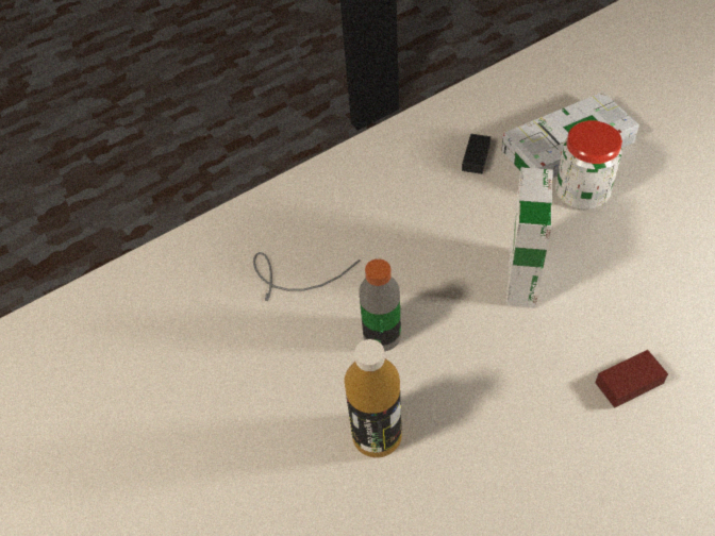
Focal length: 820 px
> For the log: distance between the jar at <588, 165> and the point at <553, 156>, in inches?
About 3.6 inches
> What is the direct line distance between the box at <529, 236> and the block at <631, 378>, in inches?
About 8.2 inches
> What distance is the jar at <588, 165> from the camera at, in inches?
About 43.2 inches
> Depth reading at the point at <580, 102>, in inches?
About 49.2 inches
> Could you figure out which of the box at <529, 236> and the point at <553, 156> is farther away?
The point at <553, 156>
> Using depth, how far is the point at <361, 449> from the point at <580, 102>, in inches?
About 25.4 inches
